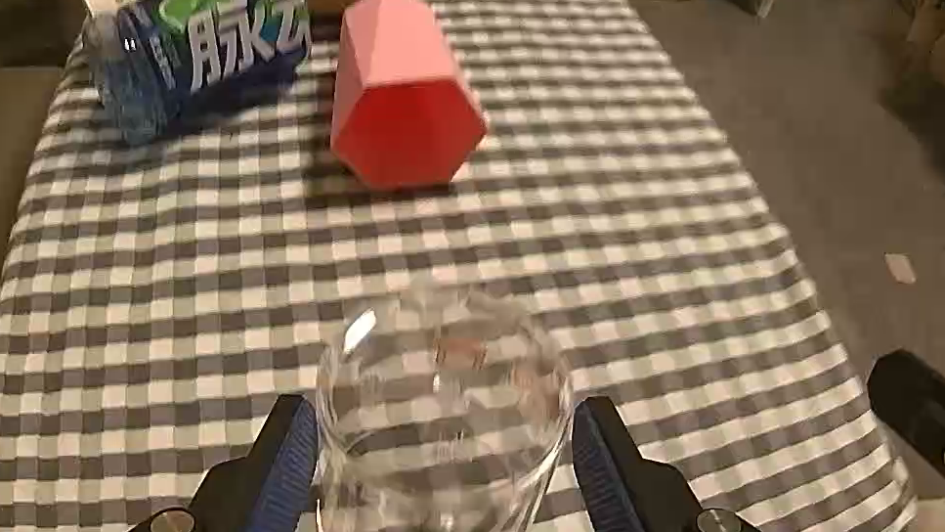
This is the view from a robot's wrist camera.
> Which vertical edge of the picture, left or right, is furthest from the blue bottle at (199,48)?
Right.
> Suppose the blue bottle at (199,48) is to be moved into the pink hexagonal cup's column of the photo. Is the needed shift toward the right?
Yes.
